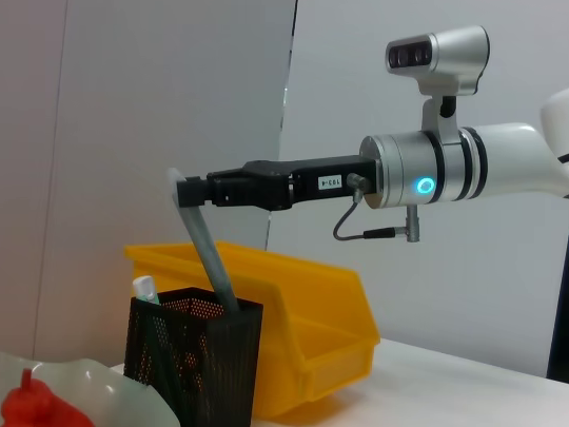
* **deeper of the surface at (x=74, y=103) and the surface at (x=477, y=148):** The surface at (x=74, y=103).
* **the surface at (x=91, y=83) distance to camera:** 599 mm.
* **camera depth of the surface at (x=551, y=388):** 728 mm.
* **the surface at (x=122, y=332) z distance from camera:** 690 mm.
